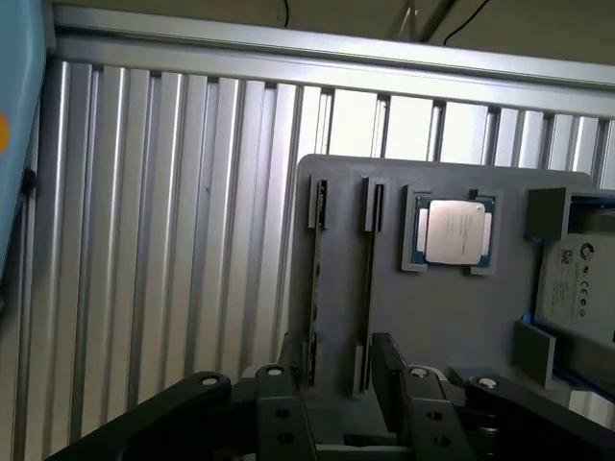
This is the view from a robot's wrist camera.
Prompt: How far apart, point to point, are the CPU at (460, 230) and the ram at (370, 279), in m? Use a full sentence.
Response: Going straight from the CPU at (460, 230) to the ram at (370, 279) covers 0.068 m.

Prompt: How much distance separates the camera from the ram at (370, 279), in m? Use a full sentence.
Response: In camera coordinates, the ram at (370, 279) has a depth of 0.256 m.

Prompt: For this image, is the CPU at (460, 230) less than 0.5 m away from the camera? Write 1 for yes and 0 for no.
Response: 1

Prompt: Let me check the distance from the point at (445, 306) to the point at (250, 331). I need it in m. Use a full sentence.
Response: Measured in 3D, the distance from the point at (445, 306) to the point at (250, 331) is 0.140 m.

Prompt: Camera distance of the grey fixture at (432, 317), in m? Use a full sentence.
Response: The grey fixture at (432, 317) sits 0.266 m from the camera.

Prompt: Quick one: depth of the point at (180, 33), in m? Use a full sentence.
Response: Looking through the camera, the point at (180, 33) is about 0.255 m away.

Prompt: Give me the direct distance from the grey fixture at (432, 317) to the point at (307, 331). I need it in m. Use a full sentence.
Response: The Euclidean distance from the grey fixture at (432, 317) to the point at (307, 331) measures 0.089 m.

